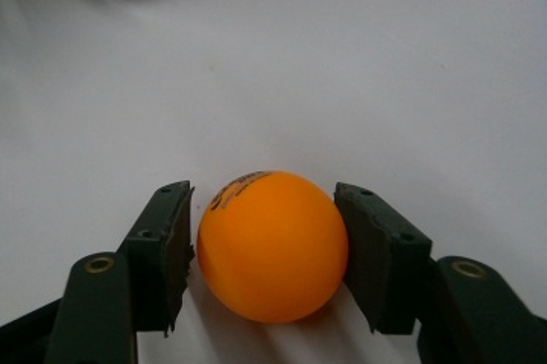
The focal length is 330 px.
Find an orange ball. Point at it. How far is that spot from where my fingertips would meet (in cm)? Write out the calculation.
Where the fingertips would meet: pixel (254, 207), depth ≈ 11.2 cm
Orange ball: pixel (272, 244), depth ≈ 6.3 cm
Forward = object depth - fingertip depth = 6.3 - 11.2 = -4.9 cm
Right of the fingertips ≈ -0.1 cm
Down from the fingertips ≈ 0.4 cm
Total distance = √(forward² + right² + down²) = √((-4.9)² + (-0.1)² + 0.4²) = 4.9 cm
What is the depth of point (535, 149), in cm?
12.0
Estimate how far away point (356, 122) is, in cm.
13.3
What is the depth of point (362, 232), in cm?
7.5
